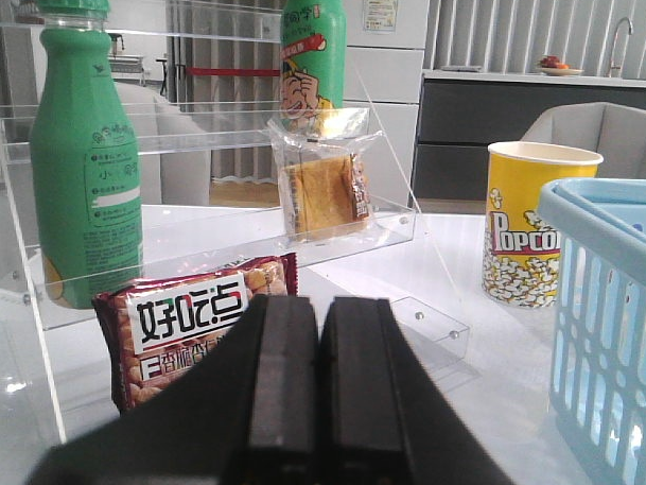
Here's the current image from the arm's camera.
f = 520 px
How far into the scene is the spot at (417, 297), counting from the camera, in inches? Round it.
25 inches
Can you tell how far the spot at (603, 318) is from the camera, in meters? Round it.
0.34 meters
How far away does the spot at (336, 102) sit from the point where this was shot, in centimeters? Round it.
52 centimeters
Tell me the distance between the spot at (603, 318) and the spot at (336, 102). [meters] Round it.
0.31 meters
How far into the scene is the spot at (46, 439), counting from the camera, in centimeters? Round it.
38 centimeters
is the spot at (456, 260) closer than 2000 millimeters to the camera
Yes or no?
Yes
